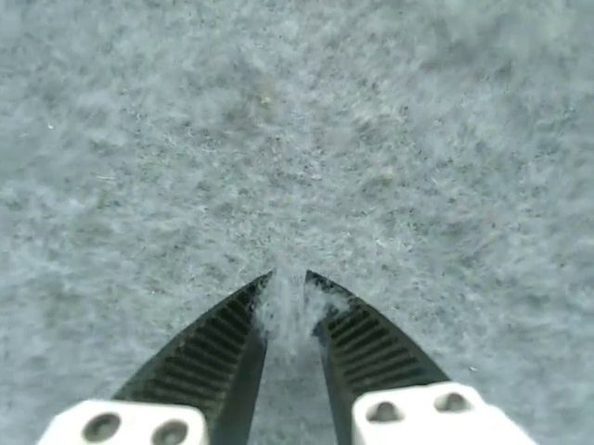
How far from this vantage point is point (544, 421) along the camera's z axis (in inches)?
5.06

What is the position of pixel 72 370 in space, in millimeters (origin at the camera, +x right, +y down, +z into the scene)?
(-72, 48, 135)

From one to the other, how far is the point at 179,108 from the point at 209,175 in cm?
2.5

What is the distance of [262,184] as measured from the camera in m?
0.137

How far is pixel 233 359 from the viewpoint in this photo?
0.098 m

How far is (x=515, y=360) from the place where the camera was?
130 mm

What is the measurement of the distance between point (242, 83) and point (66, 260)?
3.23 inches

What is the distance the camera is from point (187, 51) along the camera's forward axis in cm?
14.0

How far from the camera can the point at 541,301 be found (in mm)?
131

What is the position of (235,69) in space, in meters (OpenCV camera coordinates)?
(-0.020, -0.051, 0.139)

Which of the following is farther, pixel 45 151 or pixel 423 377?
pixel 45 151

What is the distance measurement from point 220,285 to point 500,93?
110 mm

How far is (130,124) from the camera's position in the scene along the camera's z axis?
140mm

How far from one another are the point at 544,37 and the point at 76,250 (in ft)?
0.550

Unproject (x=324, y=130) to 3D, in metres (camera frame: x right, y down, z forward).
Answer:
(0.009, -0.030, 0.137)

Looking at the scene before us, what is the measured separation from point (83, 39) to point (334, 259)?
0.112 meters

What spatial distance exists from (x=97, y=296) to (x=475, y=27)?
0.496 ft

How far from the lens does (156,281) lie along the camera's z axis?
137 millimetres

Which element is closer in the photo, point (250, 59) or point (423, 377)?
point (423, 377)

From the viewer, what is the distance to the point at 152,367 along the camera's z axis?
0.091m
